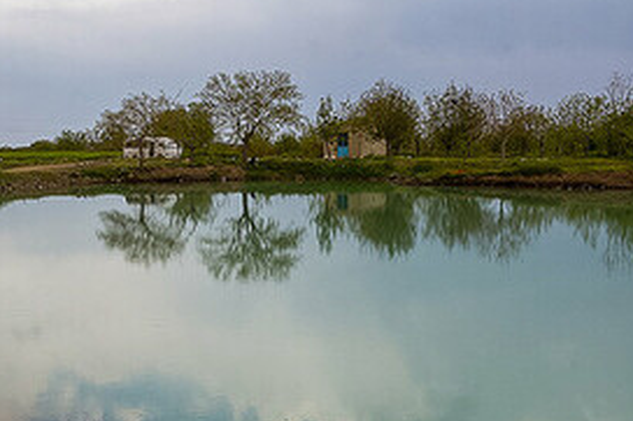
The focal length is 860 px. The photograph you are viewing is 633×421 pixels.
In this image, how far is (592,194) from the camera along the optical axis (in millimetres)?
67649

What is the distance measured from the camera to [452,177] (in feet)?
253

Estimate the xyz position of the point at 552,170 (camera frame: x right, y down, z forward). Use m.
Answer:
(19.44, -3.16, 73.43)

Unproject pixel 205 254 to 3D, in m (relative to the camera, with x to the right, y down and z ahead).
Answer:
(-4.84, 1.95, 37.10)

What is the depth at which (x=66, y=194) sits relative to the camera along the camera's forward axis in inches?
2900

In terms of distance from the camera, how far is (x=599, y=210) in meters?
54.6

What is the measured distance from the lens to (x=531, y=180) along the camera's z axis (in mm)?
72808

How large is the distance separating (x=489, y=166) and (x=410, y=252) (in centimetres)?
4599

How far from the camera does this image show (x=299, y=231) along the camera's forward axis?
4556cm

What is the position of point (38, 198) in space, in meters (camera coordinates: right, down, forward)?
(-22.50, -0.91, 68.23)

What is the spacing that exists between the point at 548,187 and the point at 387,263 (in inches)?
1636

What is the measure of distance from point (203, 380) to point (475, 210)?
39330mm

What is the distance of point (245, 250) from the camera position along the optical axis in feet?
126

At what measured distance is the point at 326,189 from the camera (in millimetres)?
77300

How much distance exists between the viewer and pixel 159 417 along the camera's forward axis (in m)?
14.4

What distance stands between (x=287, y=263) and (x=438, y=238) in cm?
1020
